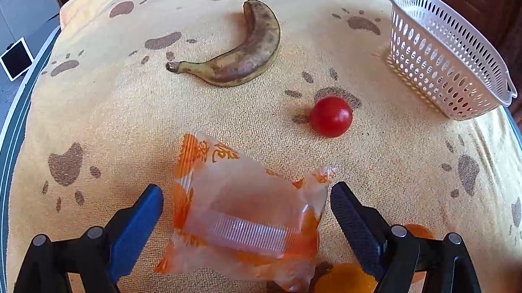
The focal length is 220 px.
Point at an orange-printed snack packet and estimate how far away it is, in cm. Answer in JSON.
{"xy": [245, 223], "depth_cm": 9.3}
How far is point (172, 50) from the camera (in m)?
0.206
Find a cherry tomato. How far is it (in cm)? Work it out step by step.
Position in the image: (330, 117)
Edge pixels: (318, 133), (344, 99)
Size in the image = sqrt((344 - 318)^2 + (133 - 99)^2) = 43 px
Physical size: about 3.0 cm
Depth = focal length * physical size / size in the image = 220 * 3.0 / 43 = 15.3 cm
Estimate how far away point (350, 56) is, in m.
0.208
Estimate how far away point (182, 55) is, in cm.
20.2
